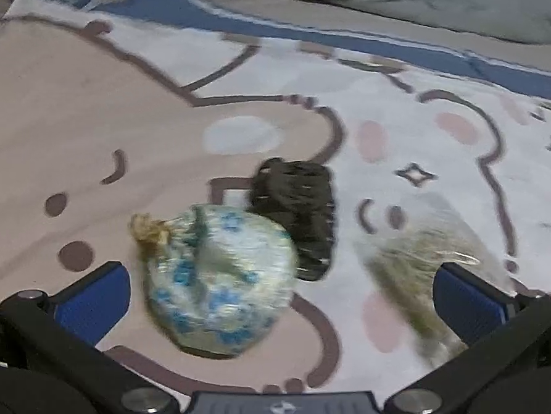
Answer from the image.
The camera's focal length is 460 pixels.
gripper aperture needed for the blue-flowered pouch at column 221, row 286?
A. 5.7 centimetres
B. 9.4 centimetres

B. 9.4 centimetres

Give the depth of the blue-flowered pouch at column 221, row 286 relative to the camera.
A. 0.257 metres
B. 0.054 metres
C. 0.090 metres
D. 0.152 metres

A. 0.257 metres

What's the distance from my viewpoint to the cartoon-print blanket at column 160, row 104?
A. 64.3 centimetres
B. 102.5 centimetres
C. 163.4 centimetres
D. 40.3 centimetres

D. 40.3 centimetres

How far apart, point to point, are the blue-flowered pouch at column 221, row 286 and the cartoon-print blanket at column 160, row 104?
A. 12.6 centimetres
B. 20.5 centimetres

B. 20.5 centimetres

